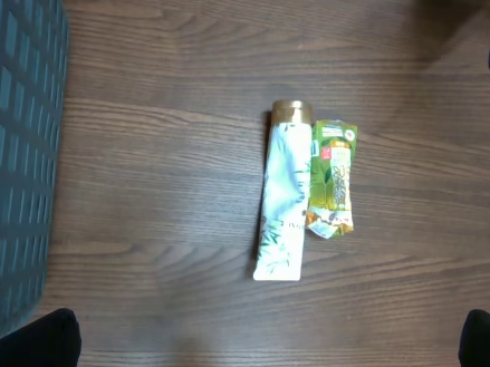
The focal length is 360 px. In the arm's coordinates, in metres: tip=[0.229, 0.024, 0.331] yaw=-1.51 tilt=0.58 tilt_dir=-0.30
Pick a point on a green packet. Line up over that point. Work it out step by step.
Green packet: pixel (330, 223)
Going straight down, the gripper lands at: (196, 254)
Gap right in the image ≈ 0.150 m
Gap up in the image ≈ 0.037 m
Image right, in the arm's axes = (cos(yaw), sin(yaw)) = (cos(-1.51), sin(-1.51)) = (0.061, -0.998)
Image up, in the arm's axes = (-sin(yaw), cos(yaw)) = (0.998, 0.061)
Move = gap right × image right + gap up × image up = 0.150 × (0.061, -0.998) + 0.037 × (0.998, 0.061) = (0.046, -0.147) m
Target = tip + move = (0.229, 0.024) + (0.046, -0.147) = (0.275, -0.123) m
Distance to move = √(0.046² + (-0.147)²) = 0.154 m
Lined up before the move (within 0.02 m)? 0.154 ≥ 0.02, so no
